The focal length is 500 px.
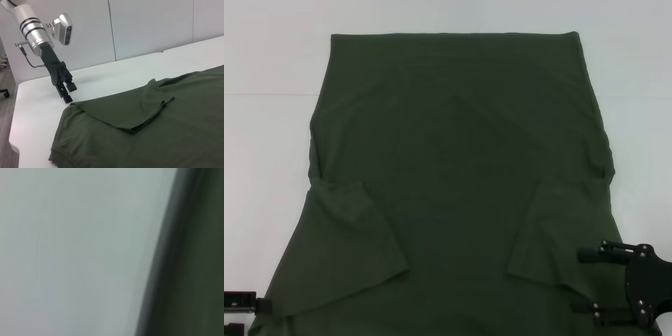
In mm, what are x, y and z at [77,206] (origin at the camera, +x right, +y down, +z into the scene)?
(-13, -17, 188)

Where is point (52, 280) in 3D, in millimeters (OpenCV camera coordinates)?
(-21, 10, 178)

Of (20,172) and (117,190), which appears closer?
(20,172)

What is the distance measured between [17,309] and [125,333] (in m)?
0.055

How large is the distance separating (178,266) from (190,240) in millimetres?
16

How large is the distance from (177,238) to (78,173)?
67mm

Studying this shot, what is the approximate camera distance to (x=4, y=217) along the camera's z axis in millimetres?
165

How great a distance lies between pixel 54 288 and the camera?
179 millimetres

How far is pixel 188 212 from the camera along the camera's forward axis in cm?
24.3

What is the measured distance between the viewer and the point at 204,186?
25.0cm

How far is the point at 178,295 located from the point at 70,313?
0.066 meters

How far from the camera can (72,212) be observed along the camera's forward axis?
0.186 metres

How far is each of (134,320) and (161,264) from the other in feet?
0.099

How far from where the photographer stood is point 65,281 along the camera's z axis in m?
0.182

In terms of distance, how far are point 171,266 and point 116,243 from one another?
40 millimetres

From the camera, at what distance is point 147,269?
8.53 inches

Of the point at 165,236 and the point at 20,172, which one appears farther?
the point at 165,236

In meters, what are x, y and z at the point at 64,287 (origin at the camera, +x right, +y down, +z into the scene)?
(-0.017, 0.013, 0.182)

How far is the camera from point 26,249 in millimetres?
170

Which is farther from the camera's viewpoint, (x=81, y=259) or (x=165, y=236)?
(x=165, y=236)

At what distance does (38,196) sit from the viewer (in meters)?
0.175
